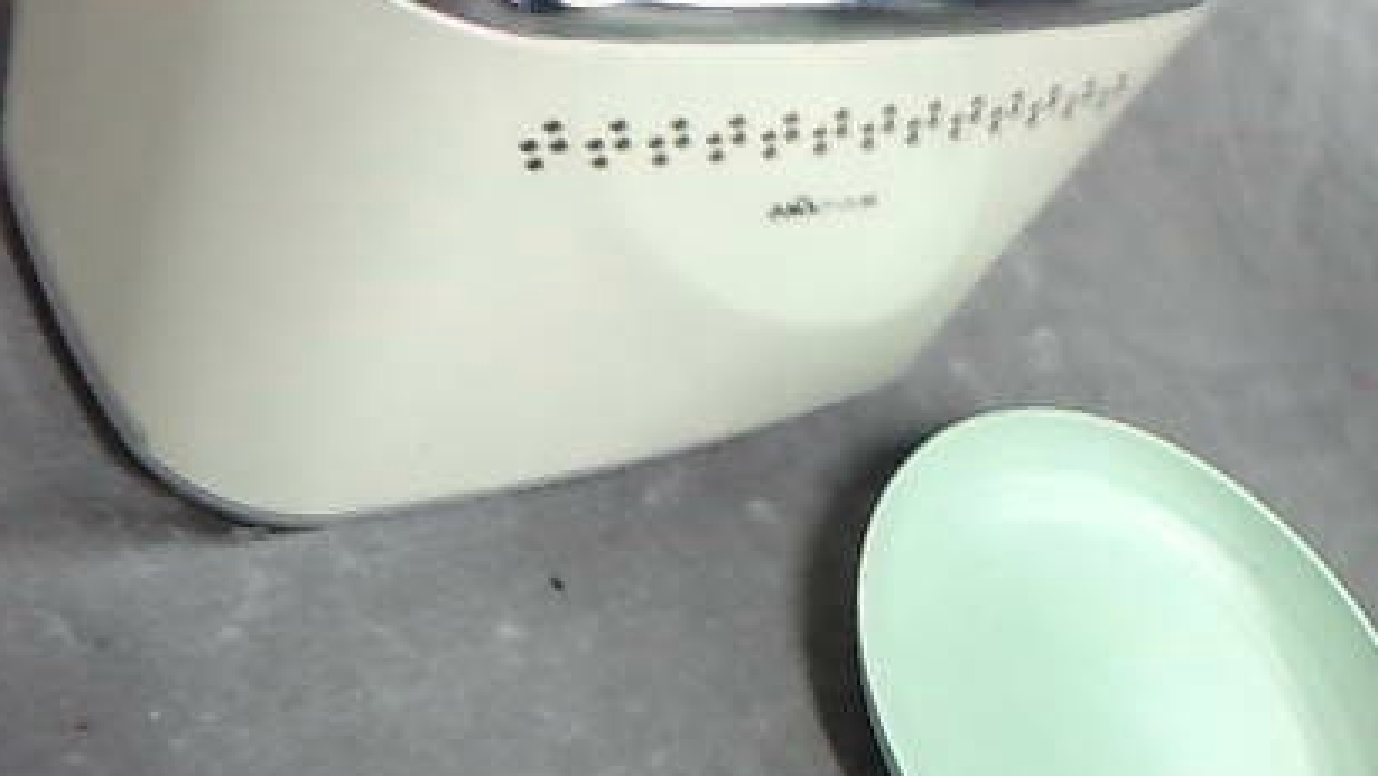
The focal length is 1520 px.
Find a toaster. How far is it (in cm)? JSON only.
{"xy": [452, 159], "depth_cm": 26.8}
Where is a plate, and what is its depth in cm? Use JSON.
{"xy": [1154, 737], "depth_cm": 46.2}
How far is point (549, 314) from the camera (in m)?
0.322
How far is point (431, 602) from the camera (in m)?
0.385
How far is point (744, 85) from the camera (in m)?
0.286
